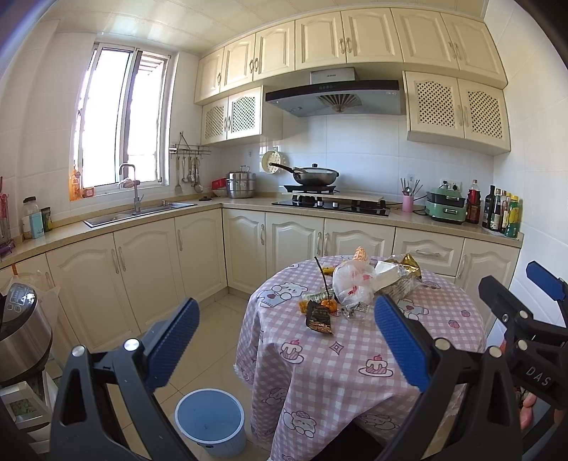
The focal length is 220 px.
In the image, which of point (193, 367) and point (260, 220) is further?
point (260, 220)

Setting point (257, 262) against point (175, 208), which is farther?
point (257, 262)

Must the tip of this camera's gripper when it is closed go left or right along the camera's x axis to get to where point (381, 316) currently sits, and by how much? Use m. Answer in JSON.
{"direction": "right", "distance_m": 0.052}

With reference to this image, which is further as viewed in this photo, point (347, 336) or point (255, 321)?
point (255, 321)

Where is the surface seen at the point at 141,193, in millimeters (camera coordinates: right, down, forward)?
(-1185, -353, 1484)

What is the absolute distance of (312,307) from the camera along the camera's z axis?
0.433 m

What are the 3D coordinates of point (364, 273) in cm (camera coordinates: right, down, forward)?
(17.9, 8.3, 47.2)

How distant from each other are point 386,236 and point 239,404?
1.035 m

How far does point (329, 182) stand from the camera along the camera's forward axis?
1490mm

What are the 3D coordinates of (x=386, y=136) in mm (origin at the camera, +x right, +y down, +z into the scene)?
(770, -768, 1424)

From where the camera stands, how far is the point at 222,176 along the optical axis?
2.248 metres

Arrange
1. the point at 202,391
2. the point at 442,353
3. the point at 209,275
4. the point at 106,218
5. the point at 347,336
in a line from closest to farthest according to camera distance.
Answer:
the point at 442,353
the point at 347,336
the point at 202,391
the point at 106,218
the point at 209,275

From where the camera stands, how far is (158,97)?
1.524 metres

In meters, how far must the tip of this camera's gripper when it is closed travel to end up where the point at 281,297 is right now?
0.386

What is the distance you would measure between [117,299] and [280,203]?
1.217 meters

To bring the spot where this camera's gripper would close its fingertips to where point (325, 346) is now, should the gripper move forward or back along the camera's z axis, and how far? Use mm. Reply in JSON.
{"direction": "forward", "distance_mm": 207}

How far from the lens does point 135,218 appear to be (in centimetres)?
101.4

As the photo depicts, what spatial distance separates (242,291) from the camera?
1.715 metres

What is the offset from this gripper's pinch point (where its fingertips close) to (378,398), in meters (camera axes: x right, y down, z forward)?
(0.132, 0.195, 0.097)

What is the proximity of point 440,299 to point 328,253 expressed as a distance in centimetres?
83.9

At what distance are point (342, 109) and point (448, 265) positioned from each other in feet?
4.111

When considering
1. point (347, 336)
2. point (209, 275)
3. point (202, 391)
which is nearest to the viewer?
point (347, 336)

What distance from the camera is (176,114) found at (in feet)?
5.334

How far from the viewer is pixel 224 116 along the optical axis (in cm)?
175.1

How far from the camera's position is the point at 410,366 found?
0.071 meters

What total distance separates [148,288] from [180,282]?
260 mm

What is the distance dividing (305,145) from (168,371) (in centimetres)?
190.8
